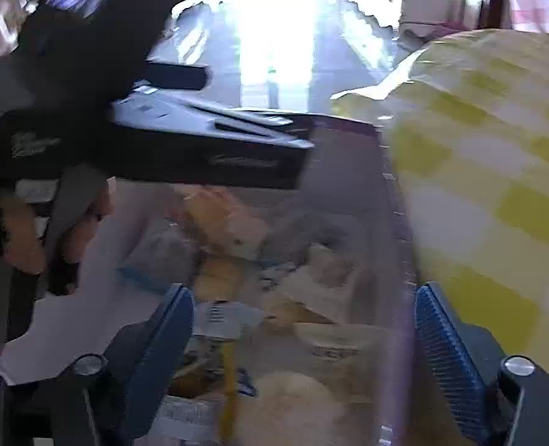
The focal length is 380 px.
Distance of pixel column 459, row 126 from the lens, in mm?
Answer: 328
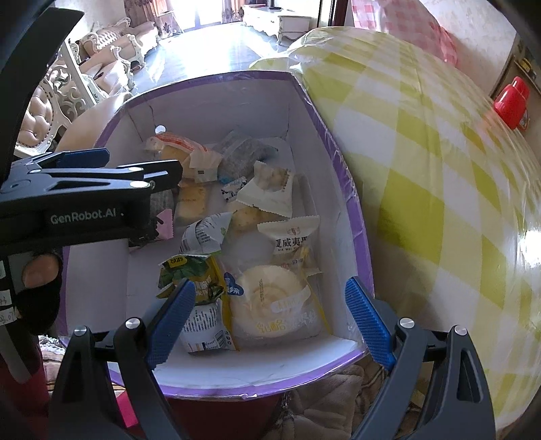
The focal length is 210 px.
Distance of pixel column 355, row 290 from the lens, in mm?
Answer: 96
